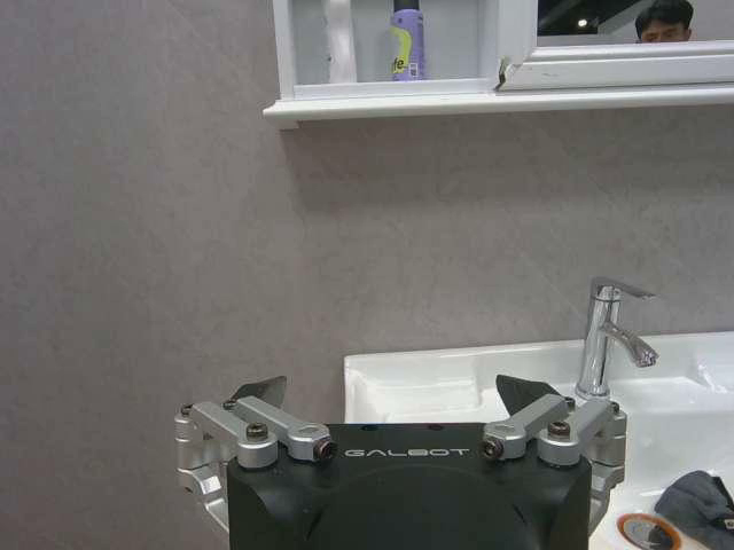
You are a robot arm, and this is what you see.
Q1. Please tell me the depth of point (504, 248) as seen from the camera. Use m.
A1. 0.716 metres.

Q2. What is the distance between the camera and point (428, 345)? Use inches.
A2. 29.4 inches.

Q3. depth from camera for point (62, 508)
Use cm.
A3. 78.6 centimetres.

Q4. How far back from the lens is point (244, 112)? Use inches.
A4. 25.7 inches.

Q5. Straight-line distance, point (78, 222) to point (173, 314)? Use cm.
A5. 19.6 centimetres.

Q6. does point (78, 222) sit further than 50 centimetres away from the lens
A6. Yes.

